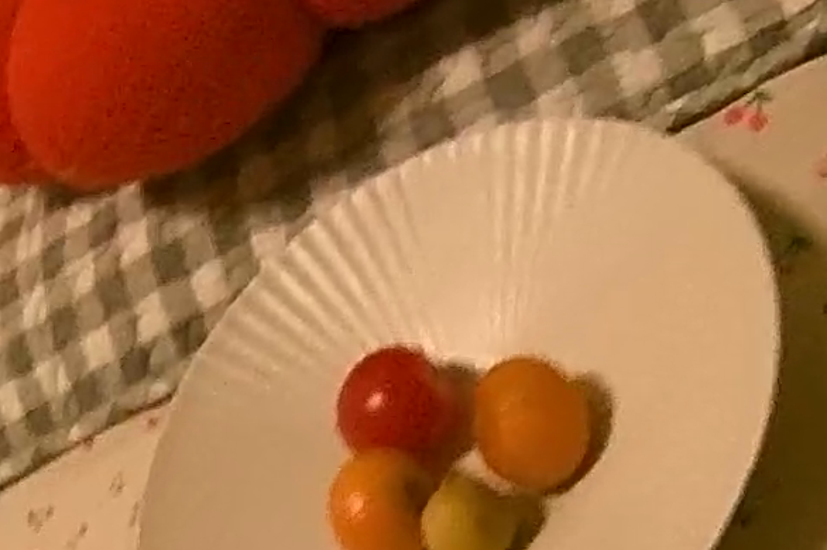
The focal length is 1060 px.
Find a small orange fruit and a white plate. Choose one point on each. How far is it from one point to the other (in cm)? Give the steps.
Small orange fruit: pixel (529, 409), depth ≈ 27.9 cm
White plate: pixel (600, 251), depth ≈ 31.2 cm
Gap across the image ≈ 5.1 cm
Depth gap = 31.2 − 27.9 = 3.3 cm
Straight-line distance = √(gap across the image² + depth gap²) = √(5.1² + 3.3²) = 6.1 cm
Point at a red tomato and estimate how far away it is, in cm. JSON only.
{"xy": [395, 404], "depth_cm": 31.1}
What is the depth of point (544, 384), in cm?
28.2
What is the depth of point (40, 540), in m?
0.425
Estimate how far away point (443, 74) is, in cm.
37.7
